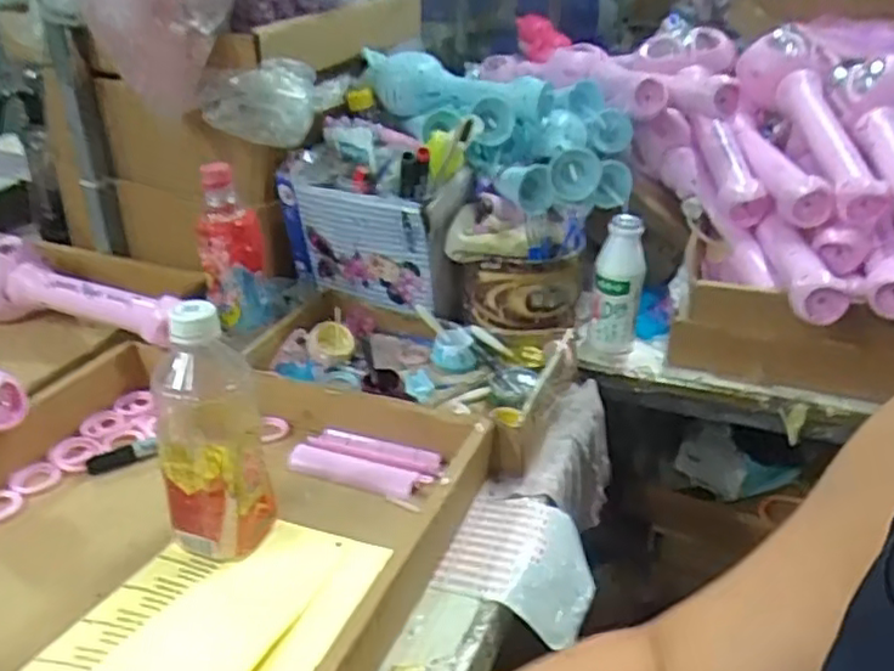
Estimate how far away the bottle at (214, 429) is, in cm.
52.2
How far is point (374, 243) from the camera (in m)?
0.79
